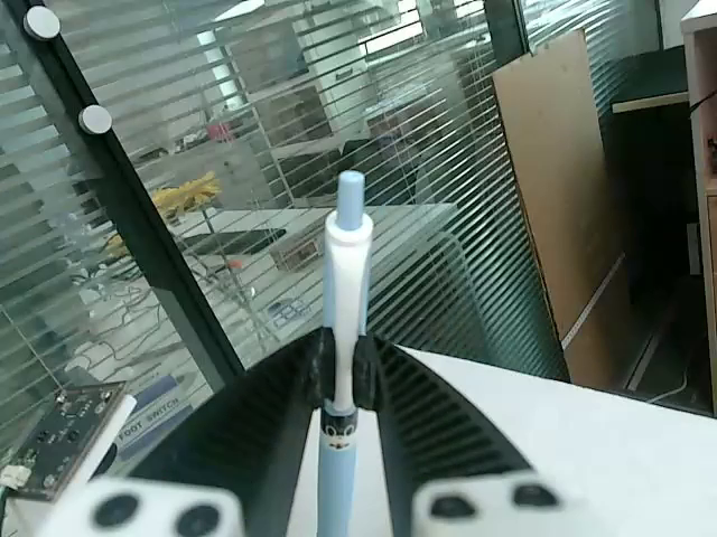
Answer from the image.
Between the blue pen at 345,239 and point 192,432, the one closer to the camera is point 192,432.
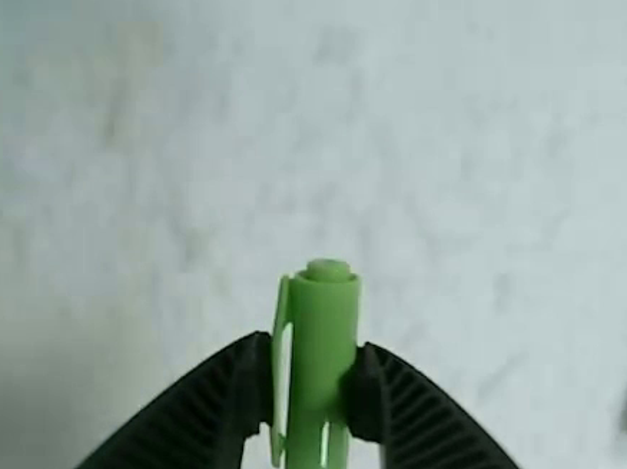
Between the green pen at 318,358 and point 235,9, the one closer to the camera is the green pen at 318,358.
